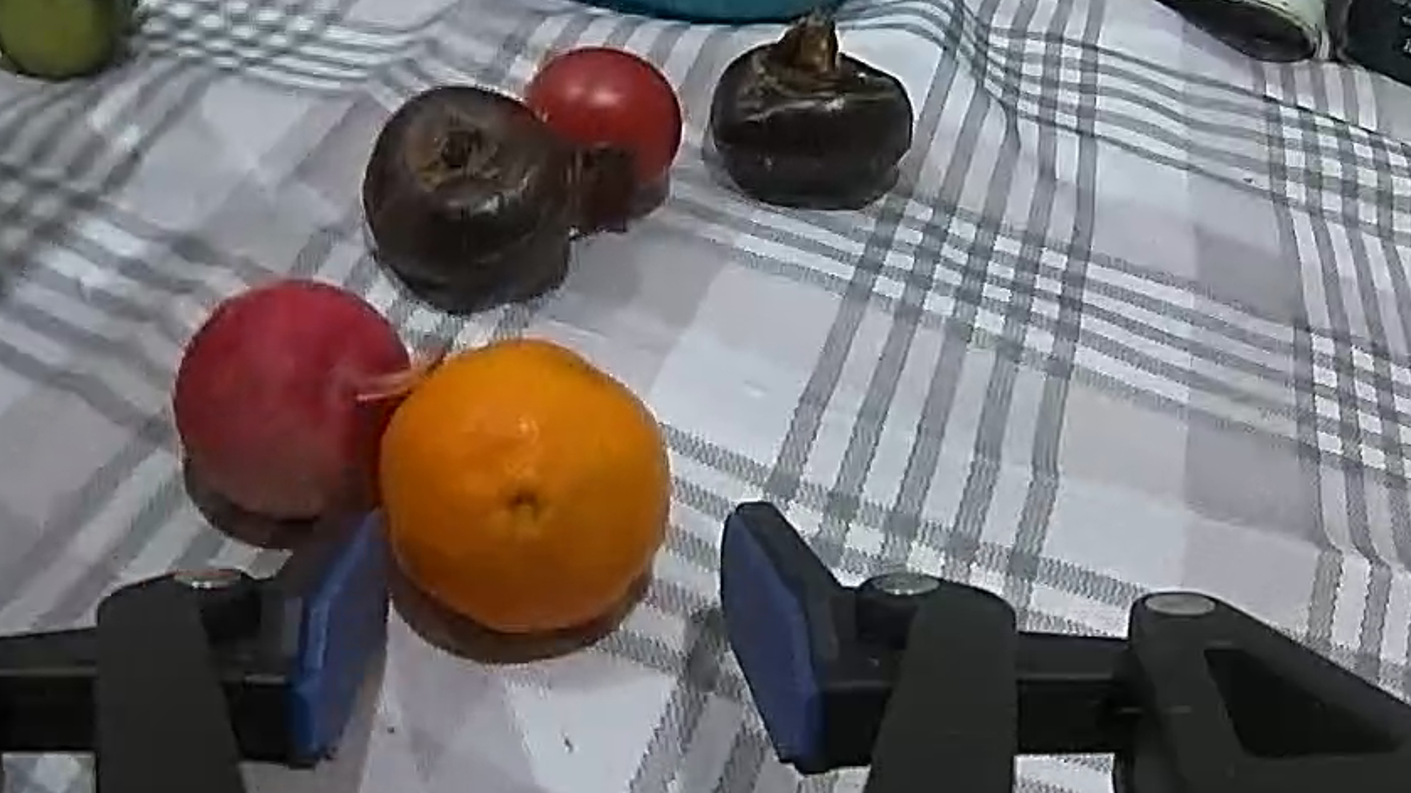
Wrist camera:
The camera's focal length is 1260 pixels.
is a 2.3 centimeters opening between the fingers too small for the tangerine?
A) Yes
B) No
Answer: A
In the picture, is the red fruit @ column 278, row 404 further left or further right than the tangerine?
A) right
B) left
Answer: B
